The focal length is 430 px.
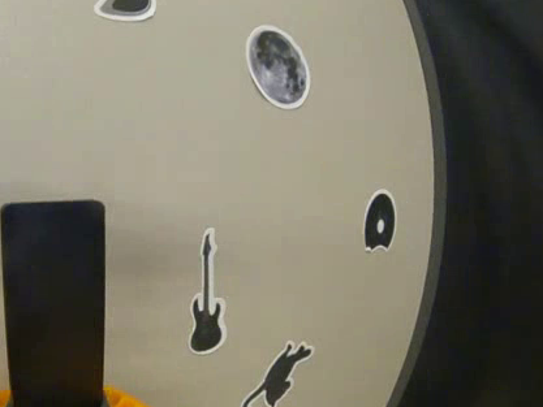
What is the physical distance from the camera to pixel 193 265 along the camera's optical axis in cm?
14.2

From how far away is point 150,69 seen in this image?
0.413ft

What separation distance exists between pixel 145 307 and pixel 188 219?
0.037 metres

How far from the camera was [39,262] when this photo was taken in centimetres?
9.8

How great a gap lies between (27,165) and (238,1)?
10.6 cm

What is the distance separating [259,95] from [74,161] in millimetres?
75

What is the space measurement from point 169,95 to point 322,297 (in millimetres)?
117

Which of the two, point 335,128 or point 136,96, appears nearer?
point 136,96

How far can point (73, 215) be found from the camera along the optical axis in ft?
0.337

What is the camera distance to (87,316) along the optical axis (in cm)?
10.6

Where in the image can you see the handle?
(54,349)

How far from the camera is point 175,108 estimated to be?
0.132m

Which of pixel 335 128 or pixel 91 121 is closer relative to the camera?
pixel 91 121

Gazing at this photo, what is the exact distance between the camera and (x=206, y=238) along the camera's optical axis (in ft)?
0.473

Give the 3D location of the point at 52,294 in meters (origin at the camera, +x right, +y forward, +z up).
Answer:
(-0.058, 0.100, -0.029)

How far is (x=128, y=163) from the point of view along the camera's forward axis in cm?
12.4

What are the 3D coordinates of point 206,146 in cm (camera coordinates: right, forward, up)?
(-2.2, 14.1, 2.2)

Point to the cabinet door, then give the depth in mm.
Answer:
[156,154], 130 mm
